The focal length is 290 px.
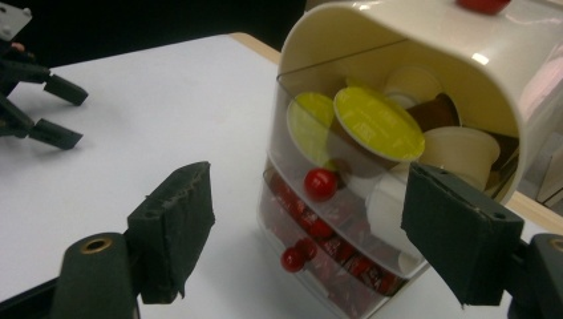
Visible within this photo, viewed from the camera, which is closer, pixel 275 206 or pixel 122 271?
pixel 122 271

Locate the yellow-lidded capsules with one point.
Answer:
[377,122]

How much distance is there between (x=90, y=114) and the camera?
1.186 ft

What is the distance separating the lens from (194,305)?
0.223 m

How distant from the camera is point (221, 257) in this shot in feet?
0.831

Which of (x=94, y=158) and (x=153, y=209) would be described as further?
(x=94, y=158)

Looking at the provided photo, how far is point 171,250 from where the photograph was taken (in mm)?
67

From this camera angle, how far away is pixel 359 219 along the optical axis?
0.510 ft

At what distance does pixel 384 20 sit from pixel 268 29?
1.122 meters

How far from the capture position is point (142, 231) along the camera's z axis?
65 millimetres

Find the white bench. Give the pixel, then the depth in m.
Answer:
(146, 100), 0.399 m

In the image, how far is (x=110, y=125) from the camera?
1.157ft

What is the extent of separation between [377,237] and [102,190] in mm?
263

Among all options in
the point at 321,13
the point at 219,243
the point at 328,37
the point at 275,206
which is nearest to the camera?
the point at 321,13

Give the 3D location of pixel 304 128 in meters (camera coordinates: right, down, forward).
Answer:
(0.013, -0.017, 0.157)

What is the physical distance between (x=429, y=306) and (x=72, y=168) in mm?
370

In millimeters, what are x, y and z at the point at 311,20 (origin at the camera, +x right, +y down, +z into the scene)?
(14, -66, 137)

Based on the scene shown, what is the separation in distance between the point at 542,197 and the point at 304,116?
5.113 feet

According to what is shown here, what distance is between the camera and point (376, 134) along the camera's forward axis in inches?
5.62
